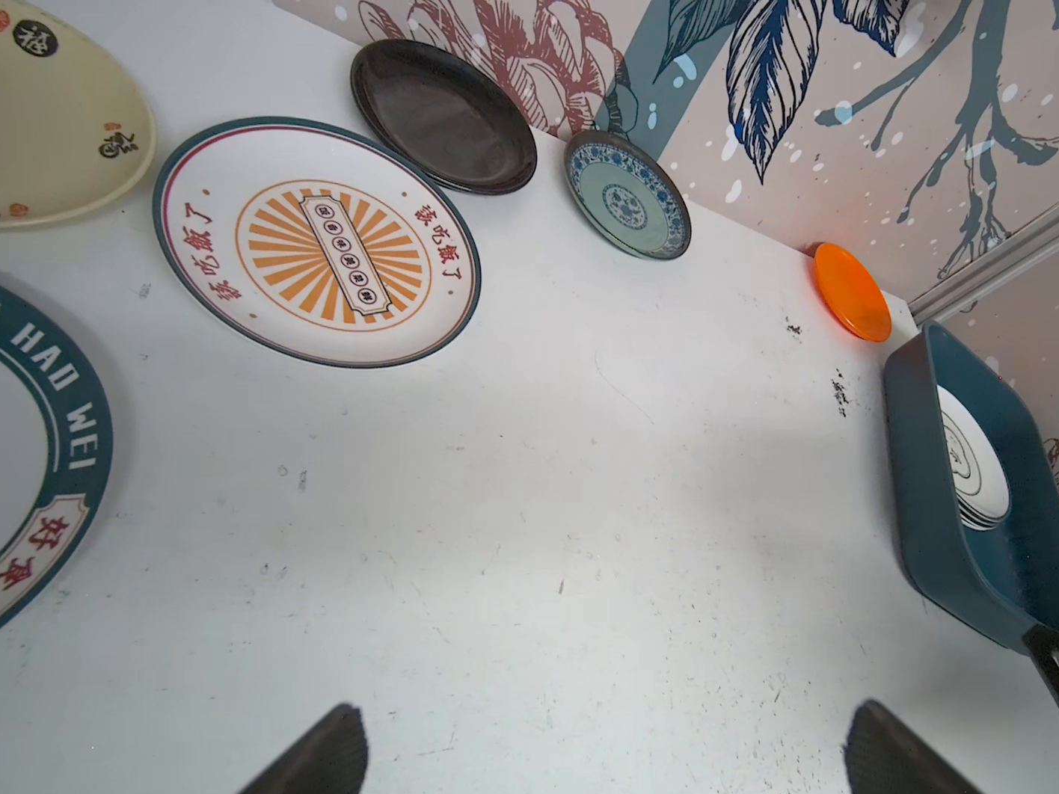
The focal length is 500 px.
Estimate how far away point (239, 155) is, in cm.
31.0
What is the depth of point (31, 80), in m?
0.272
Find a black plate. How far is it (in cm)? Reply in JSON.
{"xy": [435, 107], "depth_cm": 42.3}
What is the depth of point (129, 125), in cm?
28.5
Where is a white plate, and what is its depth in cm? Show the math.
Position in the image: (978, 475)
Edges: (960, 402), (990, 519)
Size in pixels = √((990 - 960)² + (519 - 402)²) = 121 px
Actual size ≈ 15.8 cm
Depth = focal length · actual size / size in pixels = 500 · 15.8 / 121 = 65.3 cm
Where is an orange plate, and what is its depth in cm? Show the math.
Position in the image: (854, 297)
Edges: (818, 247), (885, 340)
Size in pixels = √((885 - 818)² + (340 - 247)²) = 115 px
Actual size ≈ 15.0 cm
Depth = focal length · actual size / size in pixels = 500 · 15.0 / 115 = 65.2 cm
